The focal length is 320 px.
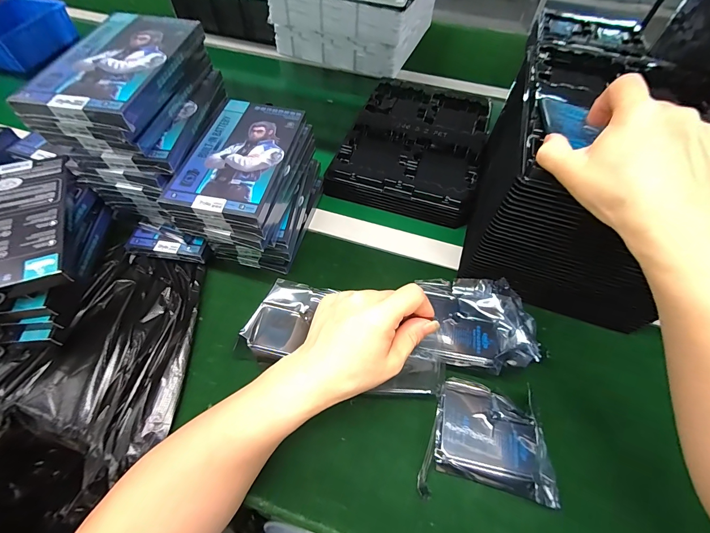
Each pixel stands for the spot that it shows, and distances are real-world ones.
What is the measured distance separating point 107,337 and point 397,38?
0.684 metres

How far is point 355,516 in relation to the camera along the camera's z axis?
272mm

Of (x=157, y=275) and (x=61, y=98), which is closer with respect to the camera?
(x=61, y=98)

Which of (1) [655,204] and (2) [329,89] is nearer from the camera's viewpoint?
(1) [655,204]

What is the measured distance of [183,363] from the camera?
33.7cm

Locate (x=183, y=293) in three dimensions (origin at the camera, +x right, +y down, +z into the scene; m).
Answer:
(-0.204, 0.032, 0.378)

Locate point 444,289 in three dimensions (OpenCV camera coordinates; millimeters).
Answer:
(106, 27, 377)

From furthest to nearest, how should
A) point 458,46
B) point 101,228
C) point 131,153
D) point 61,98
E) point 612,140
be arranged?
point 458,46 → point 101,228 → point 131,153 → point 61,98 → point 612,140

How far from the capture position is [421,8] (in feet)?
2.301

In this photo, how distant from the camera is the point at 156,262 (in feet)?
1.315

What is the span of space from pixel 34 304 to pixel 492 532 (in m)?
0.447

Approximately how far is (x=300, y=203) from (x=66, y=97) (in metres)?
0.228

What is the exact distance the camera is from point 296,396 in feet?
0.762

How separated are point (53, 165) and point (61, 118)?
113 mm

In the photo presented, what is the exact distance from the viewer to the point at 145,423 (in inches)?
11.75

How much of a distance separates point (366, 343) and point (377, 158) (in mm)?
413

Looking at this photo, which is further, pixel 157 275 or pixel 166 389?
pixel 157 275

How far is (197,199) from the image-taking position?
0.292 m

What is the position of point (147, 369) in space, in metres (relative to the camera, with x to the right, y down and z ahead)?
(-0.214, 0.106, 0.328)

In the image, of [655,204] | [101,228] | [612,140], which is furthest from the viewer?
[101,228]

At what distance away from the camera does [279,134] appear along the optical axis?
347 millimetres

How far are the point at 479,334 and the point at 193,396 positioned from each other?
0.307 metres

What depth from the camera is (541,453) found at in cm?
29.0
